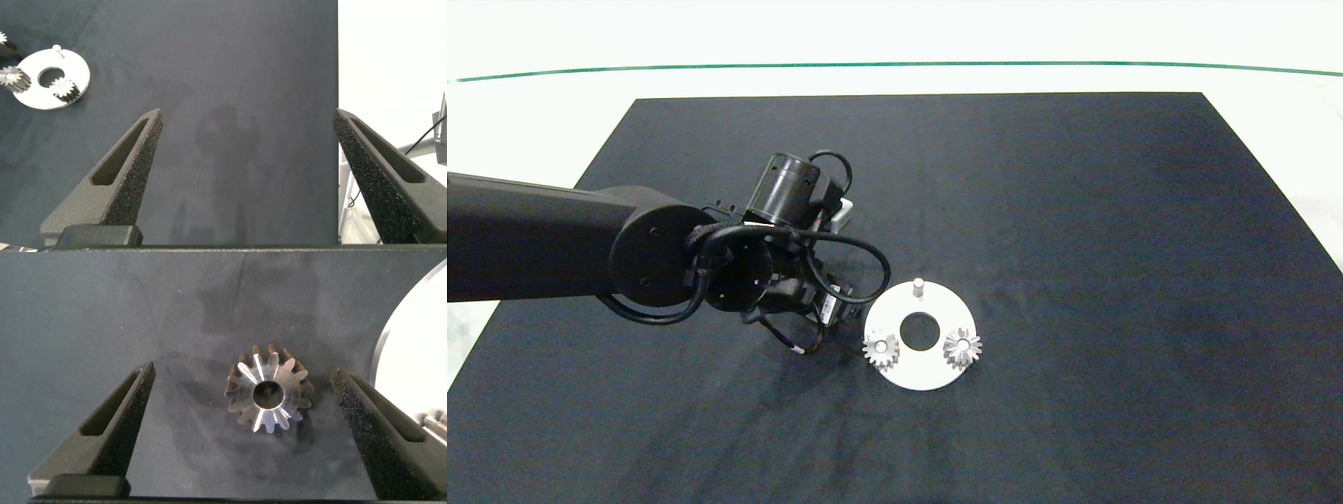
Of the disc at (42,102) and the surface at (12,211), the more remote from the camera is the disc at (42,102).
The depth of the surface at (395,70) is 0.778 metres.
The camera sees the surface at (167,143) at a depth of 0.450 metres.
Comparing the surface at (373,53) with the surface at (238,207), the object at greater depth is the surface at (373,53).
